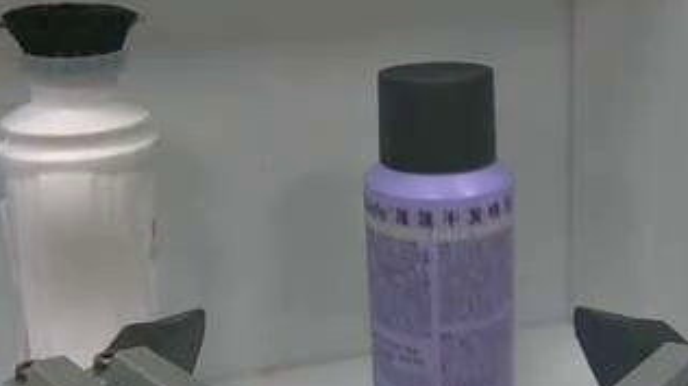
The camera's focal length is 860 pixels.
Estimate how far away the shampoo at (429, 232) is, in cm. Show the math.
Physical size ≈ 4.3 cm
Opposite edges: (366, 232), (512, 232)
Apparent size = 512 - 366 = 146 px
Distance = focal length · physical size / apparent size = 860 · 4.3 / 146 = 25.3 cm
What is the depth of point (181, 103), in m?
0.302
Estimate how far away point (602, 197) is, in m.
0.314
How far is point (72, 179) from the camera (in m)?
0.210
